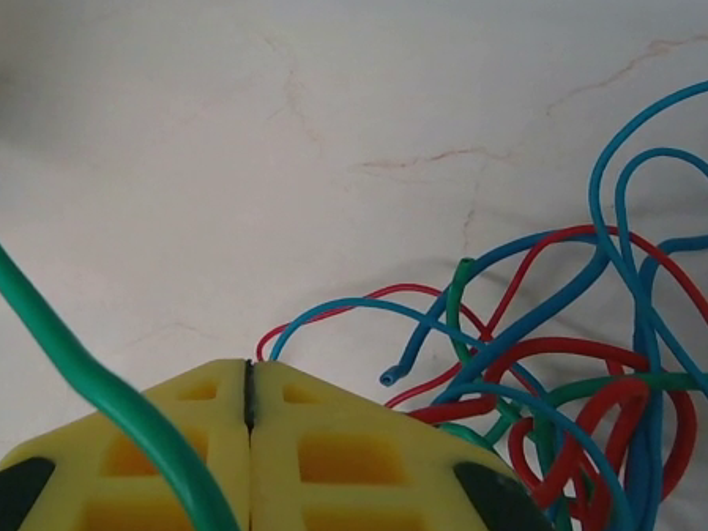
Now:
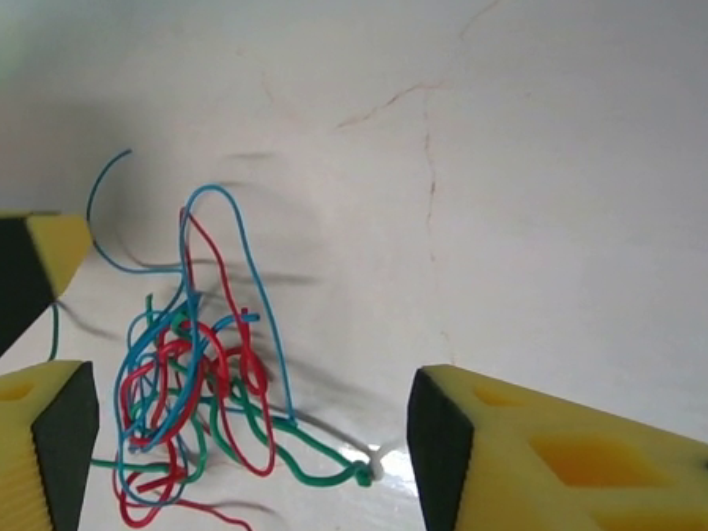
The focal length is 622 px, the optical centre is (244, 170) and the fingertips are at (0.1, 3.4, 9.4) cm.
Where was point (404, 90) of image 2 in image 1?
[458, 150]
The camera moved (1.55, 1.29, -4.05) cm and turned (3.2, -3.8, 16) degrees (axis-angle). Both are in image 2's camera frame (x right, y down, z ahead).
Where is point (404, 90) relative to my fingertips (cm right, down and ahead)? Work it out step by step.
Match in image 1: (458, 150)
Lens distortion: small
Without the rotation = (458, 150) rotated by (-3.2, 3.8, -16) degrees = (495, 119)
Disparity in x = 495 - 404 = 91 px
Pixels from centre = 495 - 244 = 251 px
Depth = (focal length * move right - pixels from centre * move ahead) / disparity = (622 * 1.55 - 251 * (-4.05)) / 91 = (964.1 - (-1016.55)) / 91 = 1980.65 / 91 = 21.8 cm
Right of the camera = (x - centre x) * depth / focal length = (404 - 244) * 21.8 / 622 = 5.6 cm
Down from the camera = (y - centre y) * depth / focal length = (90 - 170) * 21.8 / 622 = -2.8 cm
From the fingertips = (right, down, depth) - fingertips = (5.6, -2.8, 21.8) - (0.1, 3.4, 9.4) = (5.5, -6.2, 12.4) cm
If I closed now, would that point be between the fingertips? no
